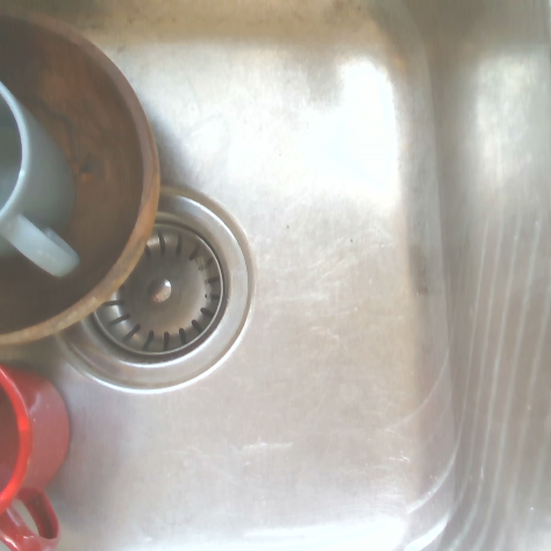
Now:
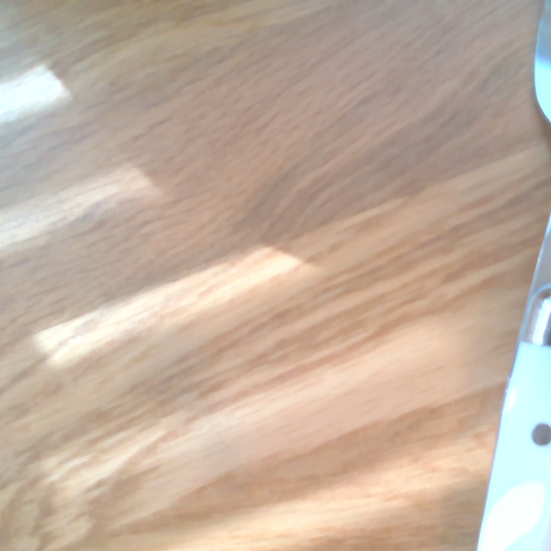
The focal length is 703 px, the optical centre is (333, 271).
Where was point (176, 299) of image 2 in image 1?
out of view
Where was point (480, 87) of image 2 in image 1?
out of view
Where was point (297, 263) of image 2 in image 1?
out of view
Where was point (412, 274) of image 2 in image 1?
out of view
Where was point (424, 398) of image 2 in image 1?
out of view
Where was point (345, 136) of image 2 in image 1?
out of view
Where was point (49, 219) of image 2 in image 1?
out of view
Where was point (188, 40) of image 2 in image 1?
out of view
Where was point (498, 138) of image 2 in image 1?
out of view
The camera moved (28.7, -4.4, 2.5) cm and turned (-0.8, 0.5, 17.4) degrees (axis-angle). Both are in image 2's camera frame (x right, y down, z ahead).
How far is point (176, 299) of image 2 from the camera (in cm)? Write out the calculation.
In image 1: out of view, so can't triangulate
Estimated depth: about 16.8 cm
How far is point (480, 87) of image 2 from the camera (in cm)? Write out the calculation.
In image 1: out of view, so can't triangulate
Estimated depth: about 16.5 cm
